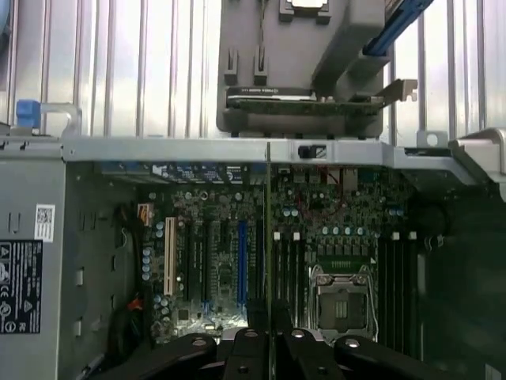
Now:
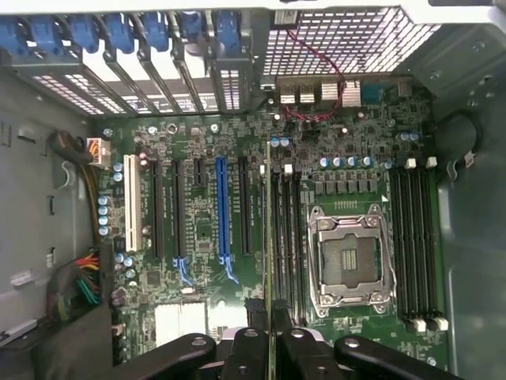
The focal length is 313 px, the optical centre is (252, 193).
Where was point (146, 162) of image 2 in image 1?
[183, 223]
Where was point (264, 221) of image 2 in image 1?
[274, 274]
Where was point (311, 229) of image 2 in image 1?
[311, 283]
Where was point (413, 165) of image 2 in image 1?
[397, 238]
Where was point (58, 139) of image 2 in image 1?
[122, 214]
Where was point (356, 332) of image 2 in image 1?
hidden
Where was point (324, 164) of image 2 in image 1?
[325, 232]
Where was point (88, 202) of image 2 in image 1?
[135, 253]
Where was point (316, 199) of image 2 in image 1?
[317, 259]
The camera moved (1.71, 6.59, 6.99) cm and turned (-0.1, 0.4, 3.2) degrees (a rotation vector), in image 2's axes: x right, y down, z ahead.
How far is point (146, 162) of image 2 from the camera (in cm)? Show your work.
Match in image 1: (183, 223)
Lens distortion: small
Without the rotation = (183, 223) rotated by (0.1, -0.4, -3.2) degrees = (182, 226)
Shift in y = 226 − 162 = 64 px
Pixels from centre = 226 − 193 = 33 px
Depth = (focal length × move down − pixels from centre × move ahead) / shift = (313 × 6.59 − 33 × 6.99) / 64 = (2062.67 − 230.67) / 64 = 1832 / 64 = 28.6 cm
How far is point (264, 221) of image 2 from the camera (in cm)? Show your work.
Match in image 1: (274, 274)
Lens distortion: small
Without the rotation = (274, 274) rotated by (0.1, -0.4, -3.2) degrees = (276, 272)
Shift in y = 272 − 221 = 51 px
Pixels from centre = 272 − 193 = 79 px
Depth = (focal length × move down − pixels from centre × move ahead) / shift = (313 × 6.59 − 79 × 6.99) / 51 = (2062.67 − 552.21) / 51 = 1510.46 / 51 = 29.6 cm
